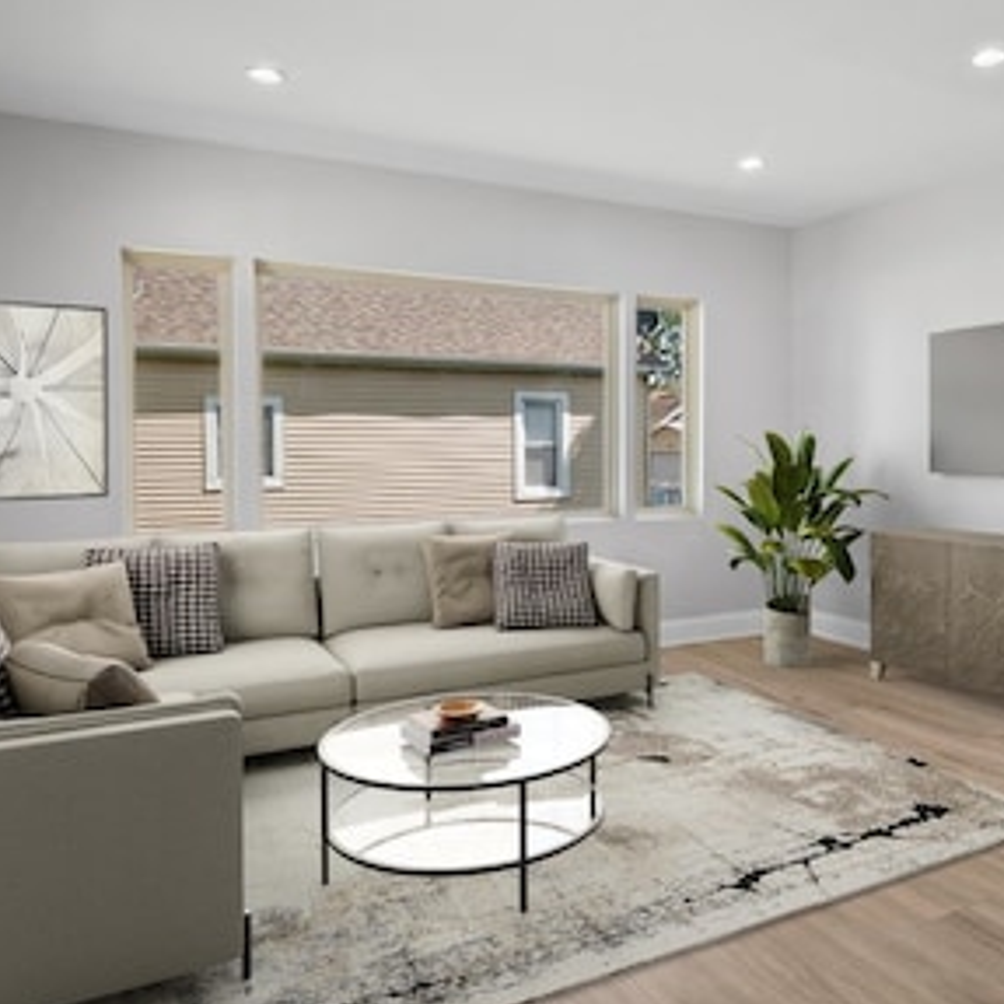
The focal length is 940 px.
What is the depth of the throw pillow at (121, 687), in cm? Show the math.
Edge pixels: (84, 701), (157, 694)
Real span ≈ 17.2 cm
Span in the image = √((157 - 84)² + (701 - 694)²) = 73 px
Depth = focal length × real span / span in the image = 940 × 17.2 / 73 = 221.5 cm
